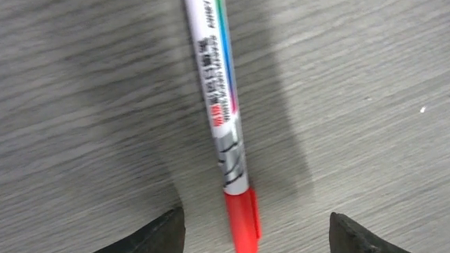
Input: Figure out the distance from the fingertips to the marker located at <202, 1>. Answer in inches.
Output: 3.4
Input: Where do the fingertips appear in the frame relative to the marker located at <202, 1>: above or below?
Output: below
